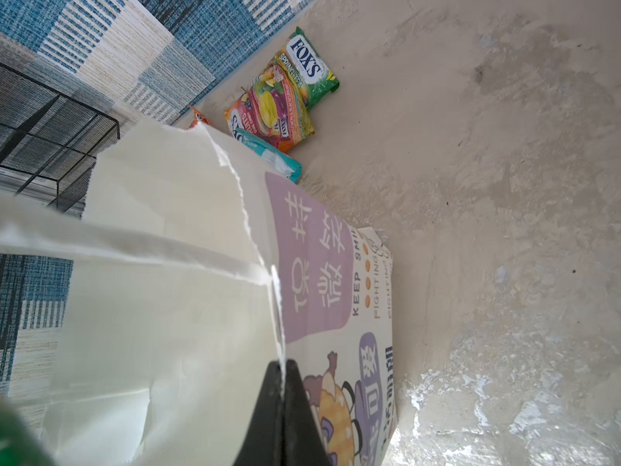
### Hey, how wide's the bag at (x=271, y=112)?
4 inches

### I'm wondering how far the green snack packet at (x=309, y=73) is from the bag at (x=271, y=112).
3 inches

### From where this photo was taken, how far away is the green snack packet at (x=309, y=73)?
16 inches

